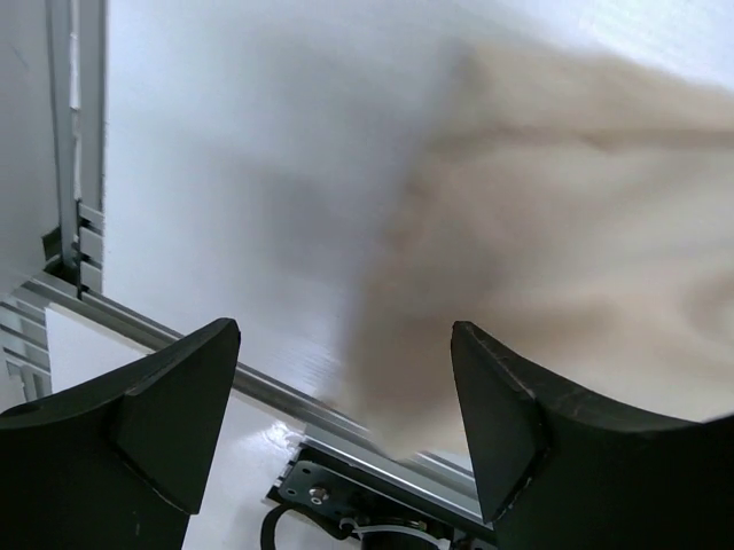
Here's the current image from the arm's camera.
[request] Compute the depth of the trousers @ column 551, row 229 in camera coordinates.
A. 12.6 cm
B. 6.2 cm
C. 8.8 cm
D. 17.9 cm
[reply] D
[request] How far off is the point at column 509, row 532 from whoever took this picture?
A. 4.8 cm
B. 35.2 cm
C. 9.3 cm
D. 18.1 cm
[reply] C
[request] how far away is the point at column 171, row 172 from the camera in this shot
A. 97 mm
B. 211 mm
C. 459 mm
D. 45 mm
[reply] B
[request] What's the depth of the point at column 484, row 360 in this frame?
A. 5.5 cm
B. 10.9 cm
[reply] B
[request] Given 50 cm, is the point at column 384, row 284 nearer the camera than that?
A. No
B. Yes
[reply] B
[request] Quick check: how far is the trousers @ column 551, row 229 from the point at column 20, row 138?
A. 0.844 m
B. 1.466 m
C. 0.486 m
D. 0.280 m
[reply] D
